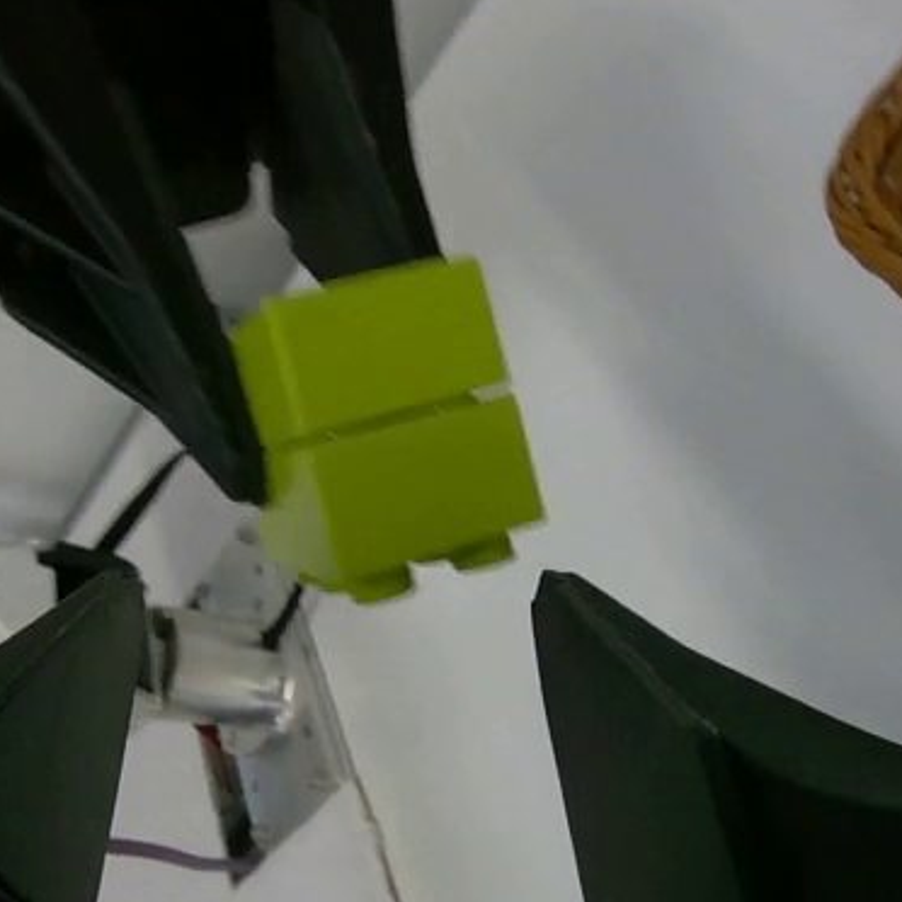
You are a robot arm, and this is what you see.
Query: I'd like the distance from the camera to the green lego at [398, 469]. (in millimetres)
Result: around 130 mm
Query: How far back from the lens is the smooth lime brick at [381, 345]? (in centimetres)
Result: around 12.9 cm
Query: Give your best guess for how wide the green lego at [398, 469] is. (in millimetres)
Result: around 37 mm
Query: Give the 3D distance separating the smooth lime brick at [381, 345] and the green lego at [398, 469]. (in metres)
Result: around 0.017 m
